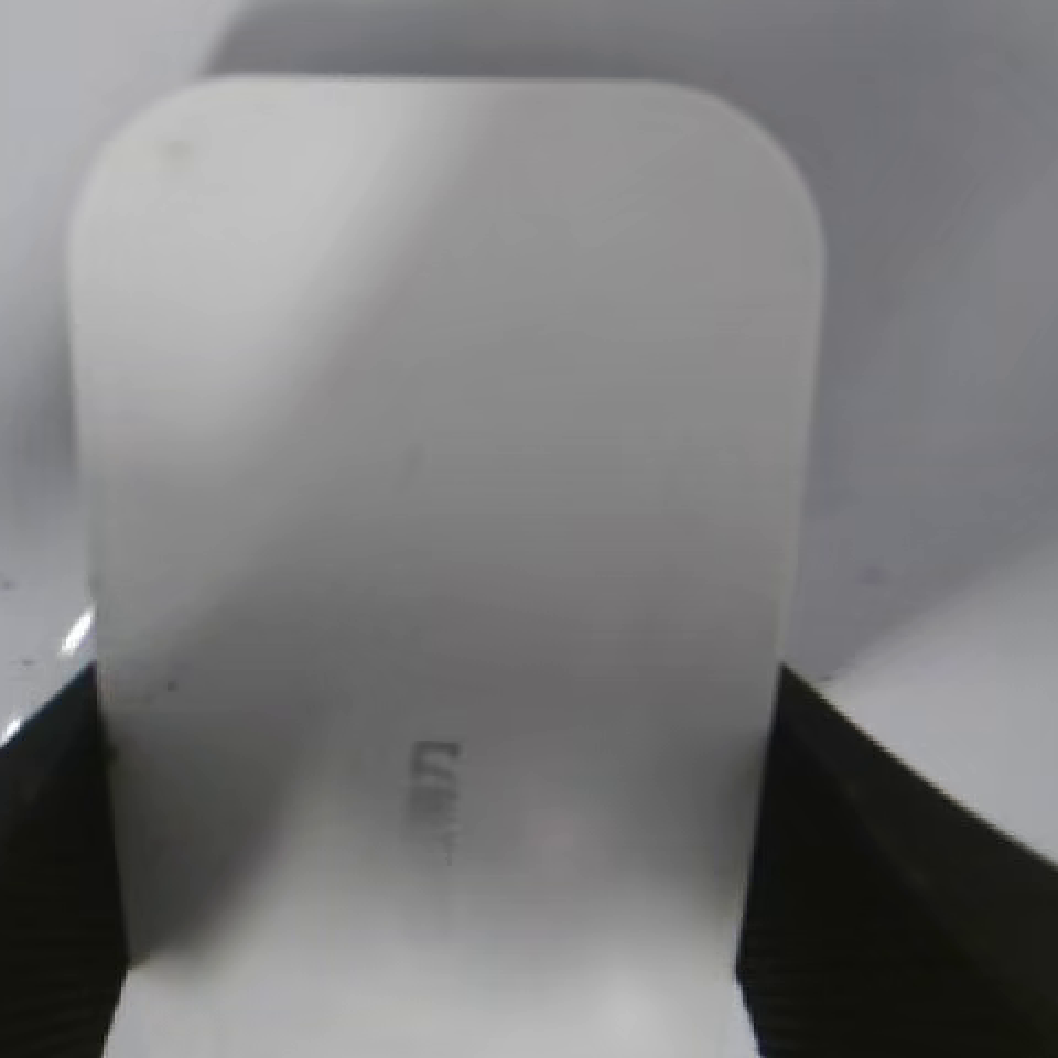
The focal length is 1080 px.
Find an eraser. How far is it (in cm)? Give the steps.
Pixel: (446, 510)
Opposite edges: (91, 567), (792, 567)
Size in pixels = 792 - 91 = 701 px
True size ≈ 6.2 cm
Distance = focal length · true size / size in pixels = 1080 · 6.2 / 701 = 9.6 cm
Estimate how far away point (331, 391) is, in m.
0.093
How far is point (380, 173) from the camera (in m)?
0.089
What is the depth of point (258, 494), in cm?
9.6
